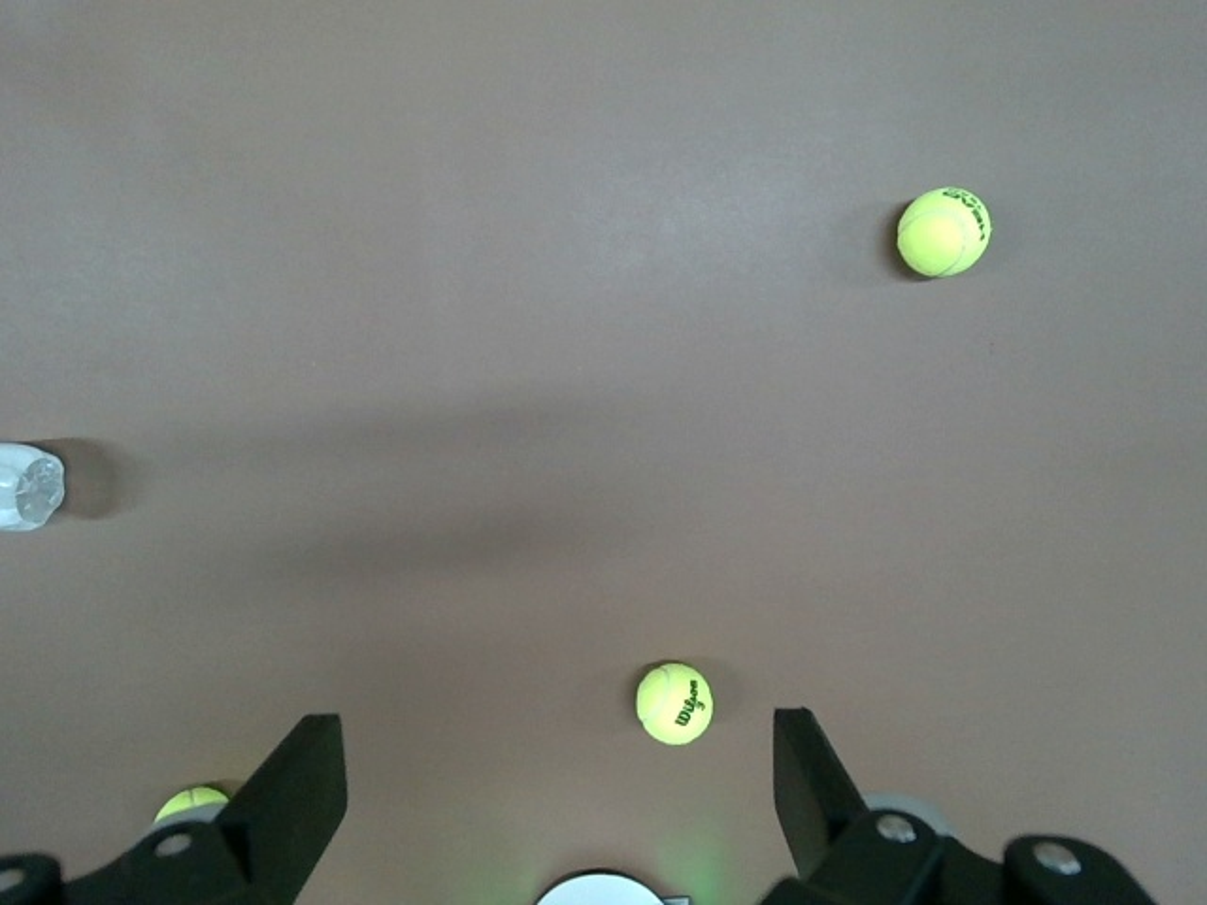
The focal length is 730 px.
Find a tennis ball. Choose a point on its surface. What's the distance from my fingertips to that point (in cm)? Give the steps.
Where the fingertips would meet: pixel (560, 721), depth ≈ 16.4 cm
Tennis ball: pixel (945, 230), depth ≈ 53.5 cm
Ahead = object depth - fingertip depth = 53.5 - 16.4 = 37.1 cm
Right of the fingertips ≈ 26.0 cm
Down from the fingertips ≈ -22.5 cm
Straight-line distance = sqrt(ahead^2 + right^2 + down^2) = sqrt(37.1^2 + 26.0^2 + (-22.5)^2) = 50.6 cm
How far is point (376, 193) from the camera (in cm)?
57.9
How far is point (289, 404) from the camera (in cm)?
61.6
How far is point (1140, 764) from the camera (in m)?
0.697
